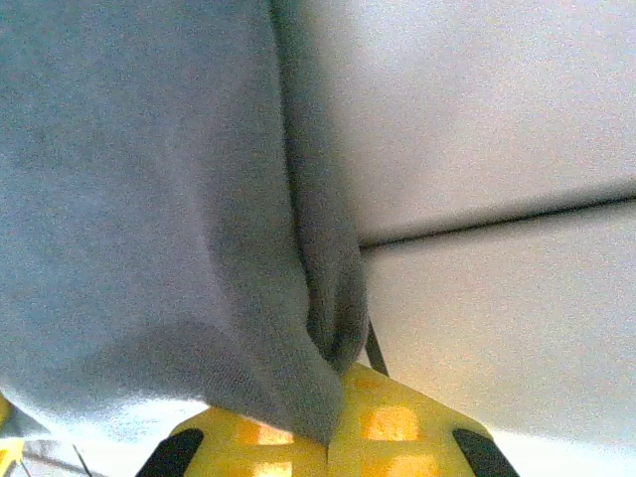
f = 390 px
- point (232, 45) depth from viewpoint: 0.071 metres
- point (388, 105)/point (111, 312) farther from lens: point (111, 312)
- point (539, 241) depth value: 0.069 metres
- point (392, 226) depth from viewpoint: 0.081 metres
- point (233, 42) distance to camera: 0.071 metres
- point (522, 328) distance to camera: 0.075 metres
